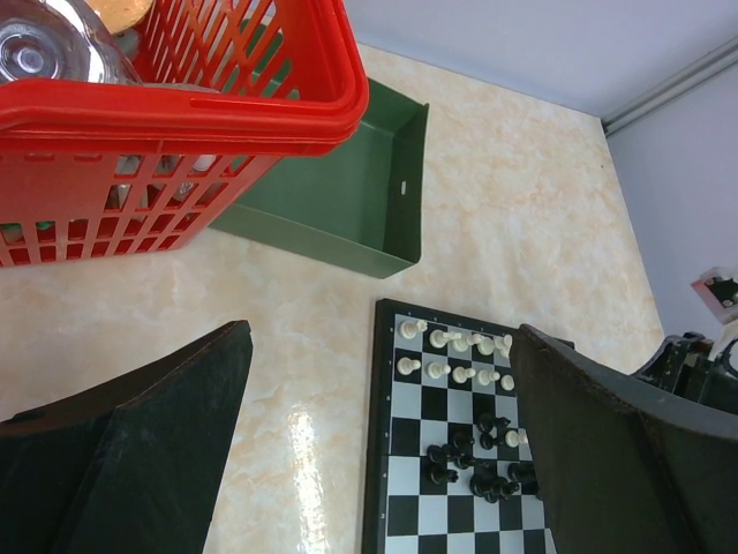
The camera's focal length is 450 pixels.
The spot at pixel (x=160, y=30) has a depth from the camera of 13.6 inches.
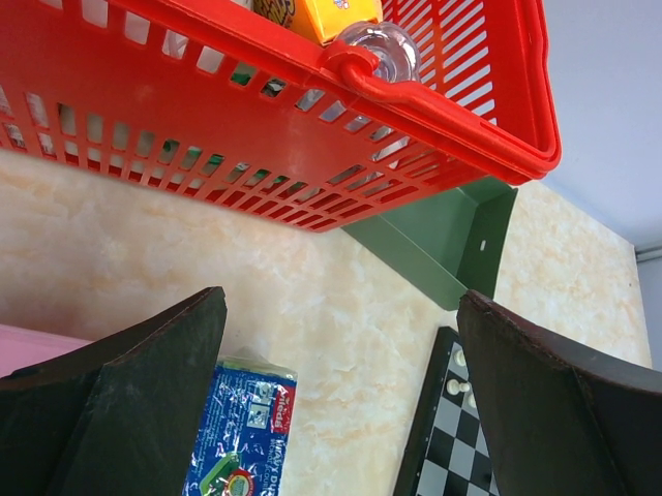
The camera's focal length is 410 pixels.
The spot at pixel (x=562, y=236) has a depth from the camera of 26.9 inches.
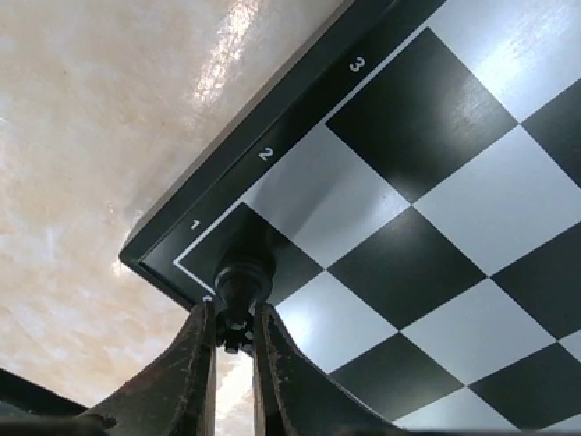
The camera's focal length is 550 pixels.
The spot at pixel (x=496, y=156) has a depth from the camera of 5.3 inches.
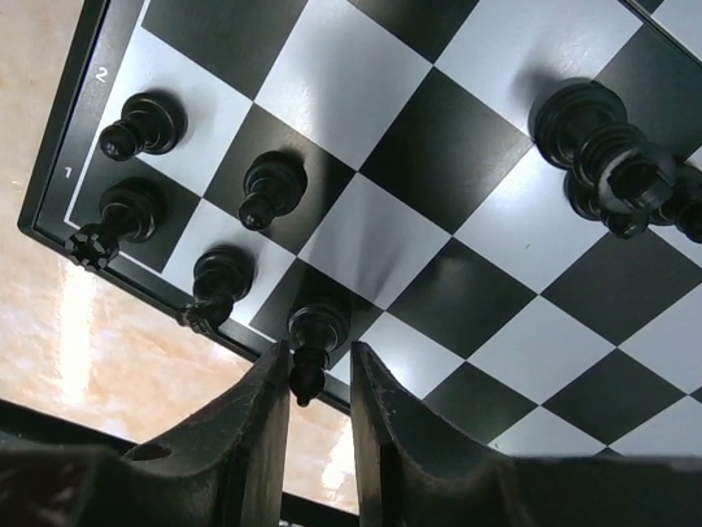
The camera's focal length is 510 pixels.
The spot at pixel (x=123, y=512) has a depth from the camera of 1.4 inches.
